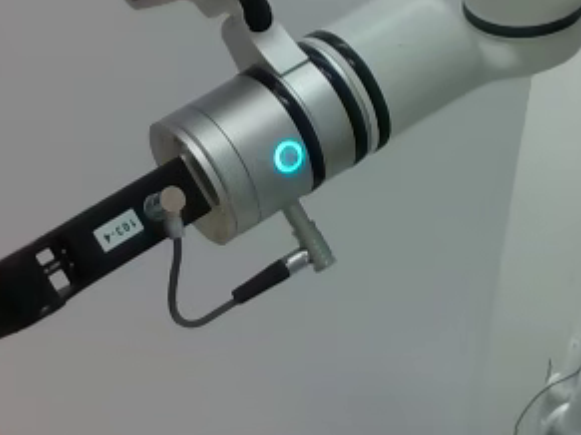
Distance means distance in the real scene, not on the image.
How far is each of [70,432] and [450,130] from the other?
12.93 inches

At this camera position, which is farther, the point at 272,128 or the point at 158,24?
the point at 158,24

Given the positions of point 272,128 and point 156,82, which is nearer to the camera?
point 272,128

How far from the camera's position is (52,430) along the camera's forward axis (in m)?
0.84

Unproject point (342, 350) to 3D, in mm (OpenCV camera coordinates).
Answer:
(35, 88, 811)

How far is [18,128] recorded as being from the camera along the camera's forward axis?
32.96 inches

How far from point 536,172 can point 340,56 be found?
203.5 cm

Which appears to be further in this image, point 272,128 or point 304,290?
point 304,290

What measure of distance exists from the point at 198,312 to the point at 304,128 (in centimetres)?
32.7

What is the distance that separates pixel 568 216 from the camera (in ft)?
8.16

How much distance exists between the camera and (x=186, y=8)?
0.82 meters

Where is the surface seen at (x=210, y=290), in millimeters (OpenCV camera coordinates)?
(-54, 49, 823)

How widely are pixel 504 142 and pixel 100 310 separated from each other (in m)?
0.29

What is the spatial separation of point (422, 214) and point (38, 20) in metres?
0.29

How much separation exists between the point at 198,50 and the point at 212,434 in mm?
259

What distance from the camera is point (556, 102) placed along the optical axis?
2.49 m

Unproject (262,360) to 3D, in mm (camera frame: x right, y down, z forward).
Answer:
(-19, 96, 819)

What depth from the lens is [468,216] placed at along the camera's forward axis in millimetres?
797

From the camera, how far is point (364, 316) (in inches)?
31.83

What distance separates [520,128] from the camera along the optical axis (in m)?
0.79

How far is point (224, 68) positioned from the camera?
81.8cm
